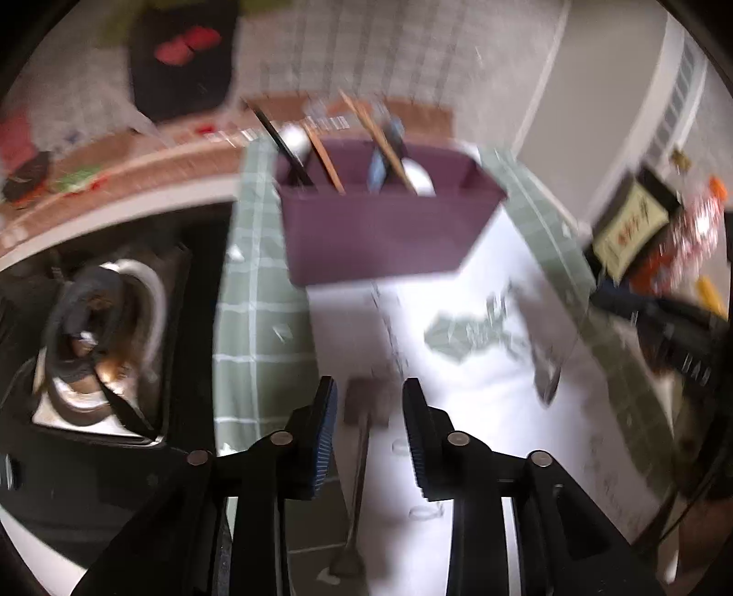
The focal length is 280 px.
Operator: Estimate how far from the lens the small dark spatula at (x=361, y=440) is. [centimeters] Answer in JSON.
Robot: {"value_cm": 18.0}
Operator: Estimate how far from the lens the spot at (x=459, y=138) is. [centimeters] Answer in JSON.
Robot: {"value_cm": 38.3}
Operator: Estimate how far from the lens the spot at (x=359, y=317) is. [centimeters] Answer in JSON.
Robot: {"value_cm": 23.9}
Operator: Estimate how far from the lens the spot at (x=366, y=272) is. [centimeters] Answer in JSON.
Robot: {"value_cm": 24.7}
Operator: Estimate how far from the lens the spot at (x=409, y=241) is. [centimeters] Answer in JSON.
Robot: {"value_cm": 22.5}
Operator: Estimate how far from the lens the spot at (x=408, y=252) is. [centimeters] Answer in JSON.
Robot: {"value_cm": 23.7}
